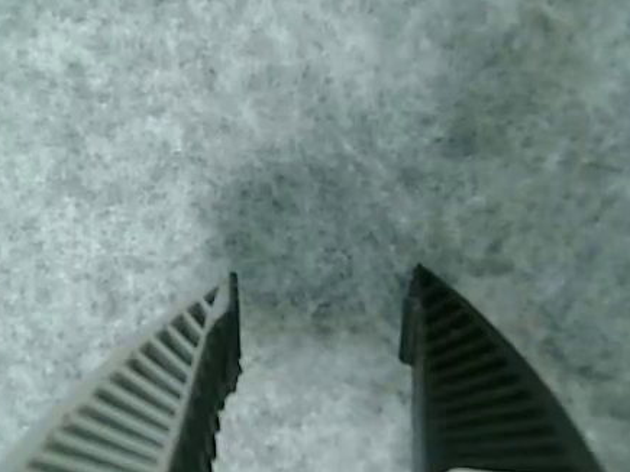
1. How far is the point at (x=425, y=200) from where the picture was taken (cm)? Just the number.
11.7
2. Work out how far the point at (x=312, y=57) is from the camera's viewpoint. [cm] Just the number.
11.3
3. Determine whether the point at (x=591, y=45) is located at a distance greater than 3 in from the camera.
Yes
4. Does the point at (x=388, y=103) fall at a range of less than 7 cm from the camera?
No
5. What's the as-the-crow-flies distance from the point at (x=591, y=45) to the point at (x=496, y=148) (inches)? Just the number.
0.9
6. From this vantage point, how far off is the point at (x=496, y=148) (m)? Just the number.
0.114
